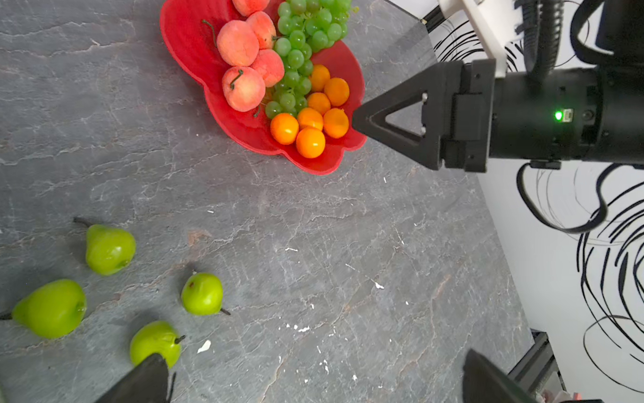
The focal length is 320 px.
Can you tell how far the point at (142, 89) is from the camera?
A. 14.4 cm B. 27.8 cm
B.
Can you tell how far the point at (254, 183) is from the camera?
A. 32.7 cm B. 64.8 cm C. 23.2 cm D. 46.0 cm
A.
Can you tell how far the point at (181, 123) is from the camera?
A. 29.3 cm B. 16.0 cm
A.
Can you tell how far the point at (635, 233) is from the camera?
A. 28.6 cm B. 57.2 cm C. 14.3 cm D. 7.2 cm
B.
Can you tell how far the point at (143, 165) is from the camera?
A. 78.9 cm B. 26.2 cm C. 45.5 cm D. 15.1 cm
B.
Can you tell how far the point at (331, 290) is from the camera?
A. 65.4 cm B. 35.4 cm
B.
